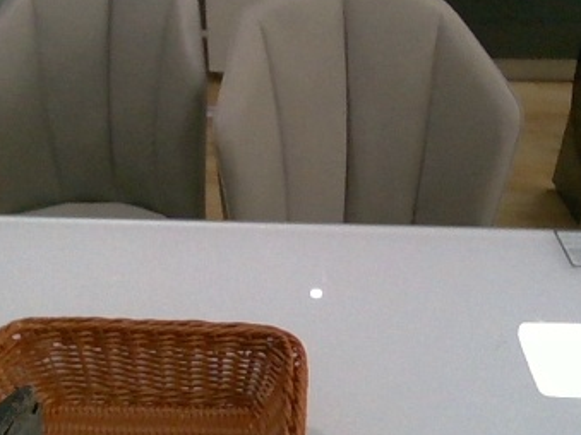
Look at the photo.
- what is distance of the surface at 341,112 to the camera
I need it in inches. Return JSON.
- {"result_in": 42.6}
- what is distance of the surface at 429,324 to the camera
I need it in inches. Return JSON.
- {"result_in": 26.6}
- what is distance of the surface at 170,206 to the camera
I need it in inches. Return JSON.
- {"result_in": 50.9}
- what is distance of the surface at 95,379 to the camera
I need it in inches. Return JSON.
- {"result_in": 21.2}
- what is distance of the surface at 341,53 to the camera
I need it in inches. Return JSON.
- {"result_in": 41.7}
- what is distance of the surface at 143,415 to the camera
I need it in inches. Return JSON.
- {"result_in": 21.0}
